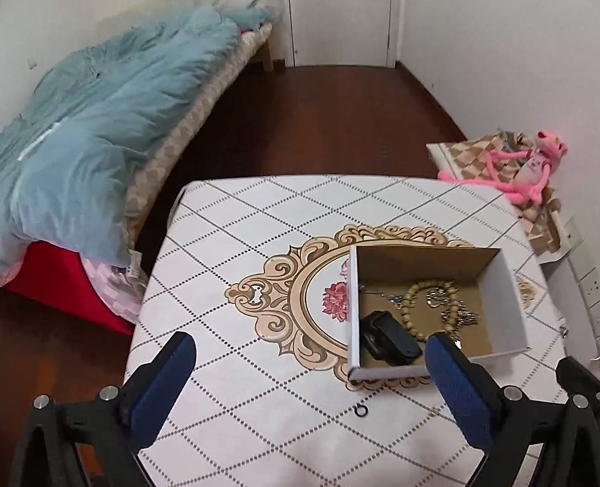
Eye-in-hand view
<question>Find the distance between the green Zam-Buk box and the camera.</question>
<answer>can't see any green Zam-Buk box</answer>
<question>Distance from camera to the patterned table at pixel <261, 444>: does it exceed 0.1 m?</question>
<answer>yep</answer>
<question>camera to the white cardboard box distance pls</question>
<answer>0.234 m</answer>
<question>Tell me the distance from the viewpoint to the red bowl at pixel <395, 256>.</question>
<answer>no red bowl in this image</answer>
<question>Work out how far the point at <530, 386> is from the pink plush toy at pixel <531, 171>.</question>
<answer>0.702 m</answer>
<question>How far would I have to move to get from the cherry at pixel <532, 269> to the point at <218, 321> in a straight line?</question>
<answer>not found</answer>
